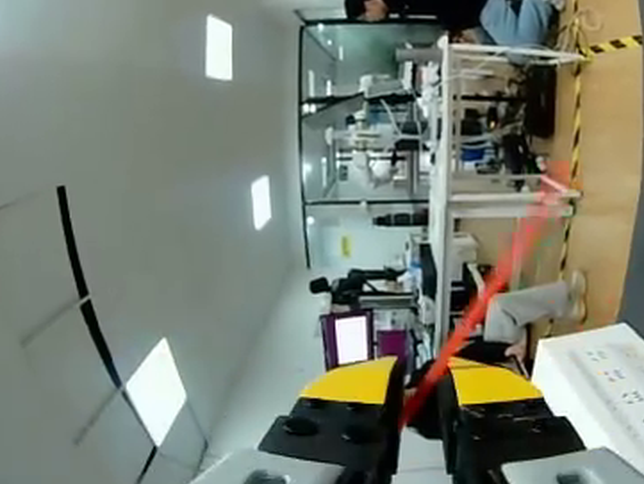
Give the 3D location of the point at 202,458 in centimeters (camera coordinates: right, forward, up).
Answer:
(-119.5, 288.8, -192.4)

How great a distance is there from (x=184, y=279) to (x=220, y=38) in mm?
2275

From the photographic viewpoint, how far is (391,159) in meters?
3.38

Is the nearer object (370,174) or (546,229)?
(546,229)

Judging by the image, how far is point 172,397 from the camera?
2.61 meters

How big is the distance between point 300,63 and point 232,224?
125.86 inches

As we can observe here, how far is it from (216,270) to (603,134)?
11.284 ft

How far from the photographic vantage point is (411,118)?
281.4 centimetres

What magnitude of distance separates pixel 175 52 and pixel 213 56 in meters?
0.72

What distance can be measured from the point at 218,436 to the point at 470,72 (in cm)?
411.2

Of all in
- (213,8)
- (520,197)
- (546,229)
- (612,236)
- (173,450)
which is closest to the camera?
(612,236)

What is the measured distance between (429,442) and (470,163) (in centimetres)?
245.4

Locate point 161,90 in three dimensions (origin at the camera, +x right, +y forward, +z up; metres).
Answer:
(-1.278, 2.509, 1.064)

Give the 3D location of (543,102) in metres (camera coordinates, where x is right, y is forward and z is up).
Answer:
(1.247, 1.783, 0.799)

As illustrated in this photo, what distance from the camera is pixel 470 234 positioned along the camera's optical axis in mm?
4066

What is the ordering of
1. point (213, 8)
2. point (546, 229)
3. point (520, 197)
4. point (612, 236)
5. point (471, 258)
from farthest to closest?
point (471, 258) → point (213, 8) → point (546, 229) → point (520, 197) → point (612, 236)

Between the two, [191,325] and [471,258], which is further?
[471,258]

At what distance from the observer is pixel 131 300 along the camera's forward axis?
2335 mm

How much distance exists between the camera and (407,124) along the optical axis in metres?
2.82

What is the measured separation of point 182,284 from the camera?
9.979 ft

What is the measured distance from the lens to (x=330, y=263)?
6.21 meters

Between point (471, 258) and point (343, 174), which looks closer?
point (471, 258)

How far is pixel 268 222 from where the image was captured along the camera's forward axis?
17.040 ft
